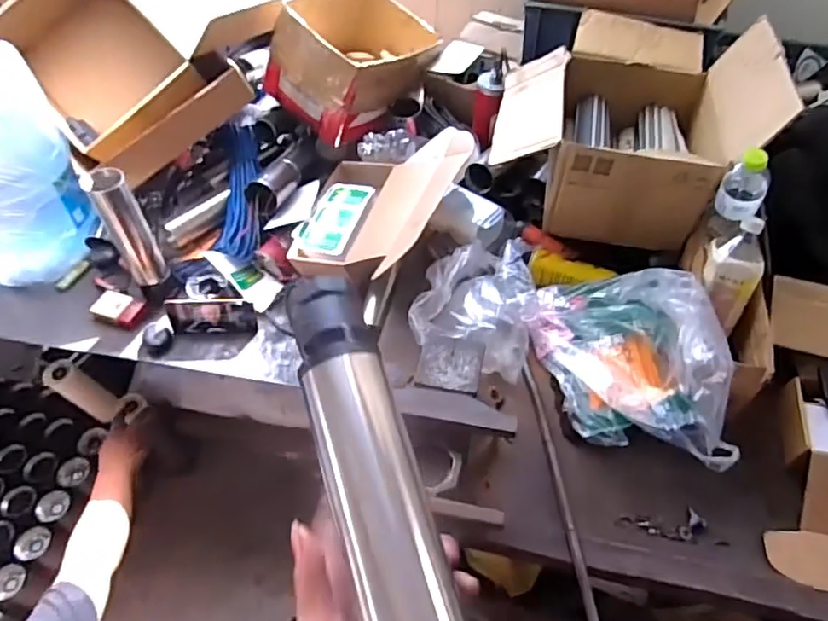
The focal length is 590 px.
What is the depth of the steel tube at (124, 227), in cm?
107.6
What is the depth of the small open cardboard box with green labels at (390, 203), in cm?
113.0
